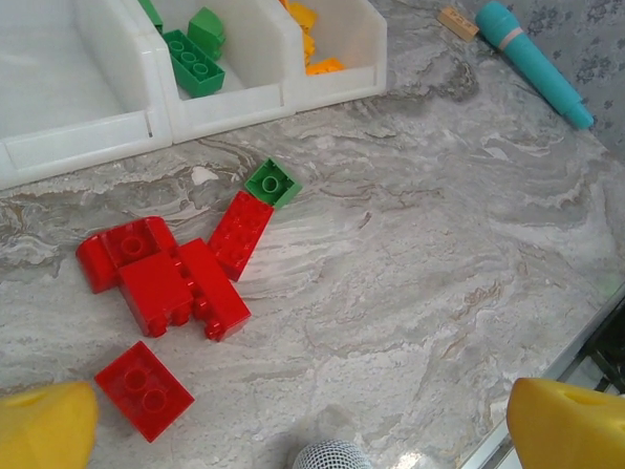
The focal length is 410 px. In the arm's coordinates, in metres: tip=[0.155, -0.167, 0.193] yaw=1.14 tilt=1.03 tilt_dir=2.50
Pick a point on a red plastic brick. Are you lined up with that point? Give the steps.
Red plastic brick: at (138, 384)
Spot straight below the gripper: (199, 461)
Error right in the picture ≈ -0.041 m
Error up in the picture ≈ 0.036 m
Picture right, in the arm's axes = (cos(yaw), sin(yaw)) = (cos(1.14), sin(1.14)) = (0.418, 0.909)
Picture up, in the arm's axes = (-sin(yaw), cos(yaw)) = (-0.909, 0.418)
Move = error right × picture right + error up × picture up = -0.041 × (0.418, 0.909) + 0.036 × (-0.909, 0.418) = (-0.050, -0.022) m
Target = tip + move = (0.155, -0.167) + (-0.050, -0.022) = (0.105, -0.189) m
Length of the move = √((-0.050)² + (-0.022)²) = 0.055 m
Lined up (within 0.02 m)? 0.055 ≥ 0.02, so no
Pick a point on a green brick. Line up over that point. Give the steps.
Green brick: at (272, 185)
Spot straight below the gripper: (199, 461)
Error right in the picture ≈ 0.032 m
Error up in the picture ≈ 0.204 m
Picture right, in the arm's axes = (cos(yaw), sin(yaw)) = (cos(1.14), sin(1.14)) = (0.418, 0.909)
Picture up, in the arm's axes = (-sin(yaw), cos(yaw)) = (-0.909, 0.418)
Move = error right × picture right + error up × picture up = 0.032 × (0.418, 0.909) + 0.204 × (-0.909, 0.418) = (-0.172, 0.114) m
Target = tip + move = (0.155, -0.167) + (-0.172, 0.114) = (-0.017, -0.053) m
Length of the move = √((-0.172)² + 0.114²) = 0.206 m
Already lined up (within 0.02 m)? 0.206 ≥ 0.02, so no
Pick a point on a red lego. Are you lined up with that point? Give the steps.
Red lego: at (220, 306)
Spot straight below the gripper: (199, 461)
Error right in the picture ≈ -0.001 m
Error up in the picture ≈ 0.085 m
Picture right, in the arm's axes = (cos(yaw), sin(yaw)) = (cos(1.14), sin(1.14)) = (0.418, 0.909)
Picture up, in the arm's axes = (-sin(yaw), cos(yaw)) = (-0.909, 0.418)
Move = error right × picture right + error up × picture up = -0.001 × (0.418, 0.909) + 0.085 × (-0.909, 0.418) = (-0.078, 0.035) m
Target = tip + move = (0.155, -0.167) + (-0.078, 0.035) = (0.077, -0.132) m
Length of the move = √((-0.078)² + 0.035²) = 0.085 m
Lined up (within 0.02 m)? 0.085 ≥ 0.02, so no
